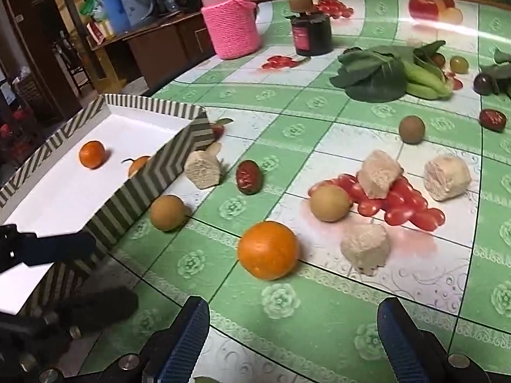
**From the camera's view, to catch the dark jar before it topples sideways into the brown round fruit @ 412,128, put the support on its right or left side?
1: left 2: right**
2

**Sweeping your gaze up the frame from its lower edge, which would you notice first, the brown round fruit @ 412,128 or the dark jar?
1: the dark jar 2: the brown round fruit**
2

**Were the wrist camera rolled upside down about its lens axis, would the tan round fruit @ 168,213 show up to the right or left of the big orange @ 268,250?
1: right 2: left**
1

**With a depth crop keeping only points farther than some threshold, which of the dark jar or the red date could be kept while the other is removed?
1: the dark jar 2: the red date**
1

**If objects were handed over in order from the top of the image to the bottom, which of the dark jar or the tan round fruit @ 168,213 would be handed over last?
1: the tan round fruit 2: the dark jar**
1

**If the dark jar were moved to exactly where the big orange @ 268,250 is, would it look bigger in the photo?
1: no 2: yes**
2

